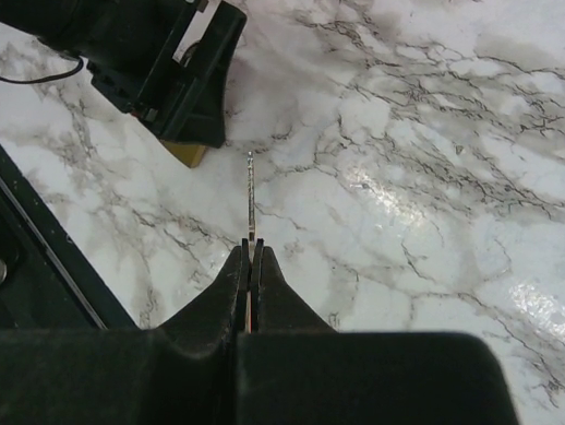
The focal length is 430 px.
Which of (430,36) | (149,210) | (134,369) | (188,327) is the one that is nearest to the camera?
(134,369)

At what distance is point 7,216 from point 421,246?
423mm

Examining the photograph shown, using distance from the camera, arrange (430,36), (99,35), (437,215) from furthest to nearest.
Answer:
(430,36) → (437,215) → (99,35)

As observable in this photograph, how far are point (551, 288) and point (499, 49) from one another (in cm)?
17.0

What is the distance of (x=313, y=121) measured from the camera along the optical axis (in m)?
0.347

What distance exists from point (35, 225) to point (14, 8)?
291mm

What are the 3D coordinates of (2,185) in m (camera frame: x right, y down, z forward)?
(-0.315, -0.031, 0.469)

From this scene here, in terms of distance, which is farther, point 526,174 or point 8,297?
point 8,297

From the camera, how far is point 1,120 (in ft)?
1.598

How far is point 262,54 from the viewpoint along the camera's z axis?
377 millimetres

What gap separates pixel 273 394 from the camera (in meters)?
0.031

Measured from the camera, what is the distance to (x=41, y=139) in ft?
1.498

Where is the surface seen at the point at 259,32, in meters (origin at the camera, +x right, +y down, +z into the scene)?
(-0.021, -0.163, 0.383)

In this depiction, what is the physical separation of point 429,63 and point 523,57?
0.063 m

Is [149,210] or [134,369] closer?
[134,369]

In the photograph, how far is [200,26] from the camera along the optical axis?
0.405 metres

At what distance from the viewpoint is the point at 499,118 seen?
0.299 meters

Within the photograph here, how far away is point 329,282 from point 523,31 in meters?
0.228

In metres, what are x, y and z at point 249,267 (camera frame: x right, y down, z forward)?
(-0.010, 0.015, 0.122)

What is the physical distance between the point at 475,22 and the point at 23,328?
18.93 inches

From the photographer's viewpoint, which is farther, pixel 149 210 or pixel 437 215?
pixel 149 210

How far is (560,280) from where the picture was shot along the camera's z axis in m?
0.269

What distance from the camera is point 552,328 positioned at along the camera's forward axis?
266 mm
